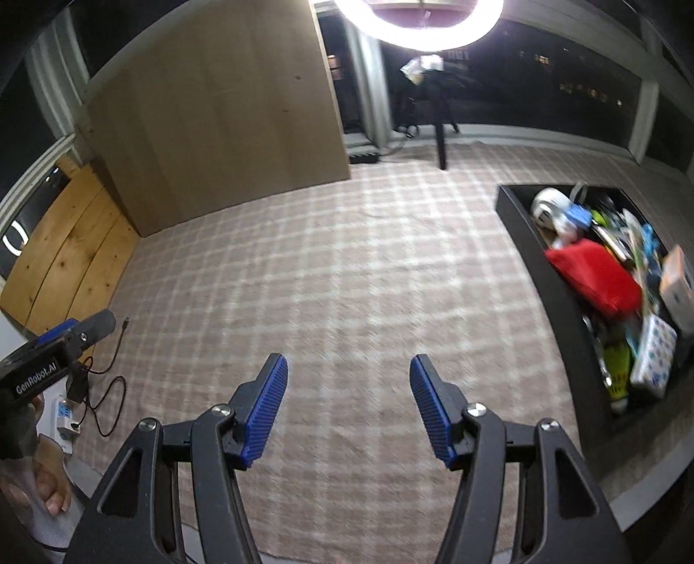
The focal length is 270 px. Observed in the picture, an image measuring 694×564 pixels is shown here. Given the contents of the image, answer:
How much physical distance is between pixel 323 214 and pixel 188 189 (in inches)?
12.15

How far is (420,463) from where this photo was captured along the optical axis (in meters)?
0.201

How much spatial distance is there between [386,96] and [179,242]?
519mm

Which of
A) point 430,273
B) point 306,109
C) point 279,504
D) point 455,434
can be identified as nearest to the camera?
point 455,434

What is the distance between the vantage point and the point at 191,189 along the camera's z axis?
0.456m

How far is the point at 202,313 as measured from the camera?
349 mm

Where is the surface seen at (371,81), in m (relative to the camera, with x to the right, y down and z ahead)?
(0.044, -0.391, 0.390)

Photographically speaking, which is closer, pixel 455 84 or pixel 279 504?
pixel 279 504

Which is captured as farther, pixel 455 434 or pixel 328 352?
pixel 328 352

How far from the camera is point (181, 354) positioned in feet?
1.035

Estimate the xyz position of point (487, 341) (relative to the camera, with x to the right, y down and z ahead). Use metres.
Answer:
(0.149, 0.056, 0.254)

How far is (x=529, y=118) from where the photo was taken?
0.454m

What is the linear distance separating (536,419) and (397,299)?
21.1 centimetres

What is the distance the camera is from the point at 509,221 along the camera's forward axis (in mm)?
318

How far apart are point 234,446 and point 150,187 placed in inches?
24.19

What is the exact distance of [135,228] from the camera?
0.511 meters

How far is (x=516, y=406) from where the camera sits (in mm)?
208
